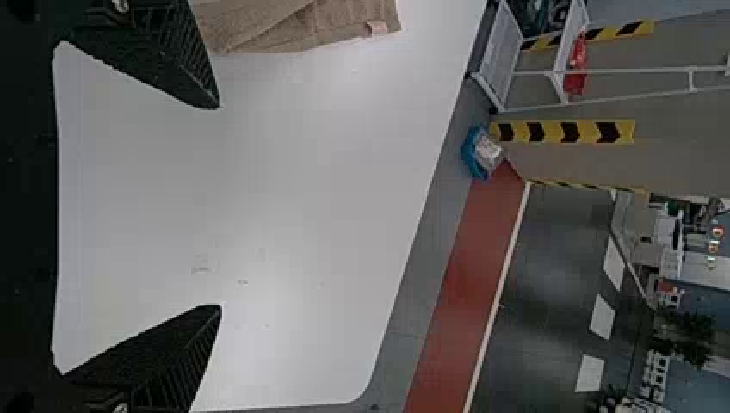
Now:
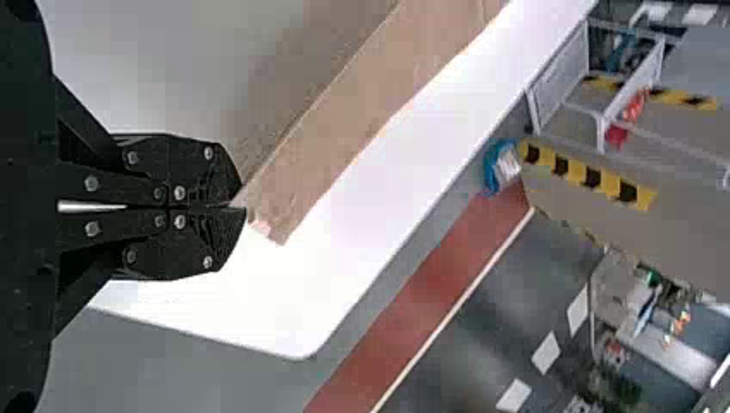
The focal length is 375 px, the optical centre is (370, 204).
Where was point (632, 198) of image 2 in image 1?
[617, 136]
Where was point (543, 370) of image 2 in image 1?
[606, 337]
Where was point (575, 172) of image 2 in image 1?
[553, 133]
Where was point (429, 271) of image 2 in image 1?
[454, 278]
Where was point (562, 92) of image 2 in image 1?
[508, 65]
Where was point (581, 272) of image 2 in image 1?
[599, 227]
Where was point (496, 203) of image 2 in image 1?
[492, 190]
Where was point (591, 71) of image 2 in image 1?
[526, 38]
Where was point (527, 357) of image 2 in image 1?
[585, 328]
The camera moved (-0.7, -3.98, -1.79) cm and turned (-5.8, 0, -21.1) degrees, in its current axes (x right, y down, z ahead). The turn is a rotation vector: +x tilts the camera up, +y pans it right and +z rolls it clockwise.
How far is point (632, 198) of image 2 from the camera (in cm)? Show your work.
In image 1: (617, 136)
Lens distortion: small
Without the rotation = (617, 136) rotated by (5.8, 0, 21.1) degrees = (635, 192)
Shift in y = 192 - 198 = -6 px, too small to triangulate
Estimated depth ≈ 196.8 cm
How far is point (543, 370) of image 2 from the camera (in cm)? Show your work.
In image 1: (606, 337)
Lens distortion: small
Without the rotation = (606, 337) rotated by (5.8, 0, 21.1) degrees = (542, 368)
Shift in y = 368 - 370 = -2 px, too small to triangulate
Estimated depth ≈ 685.9 cm
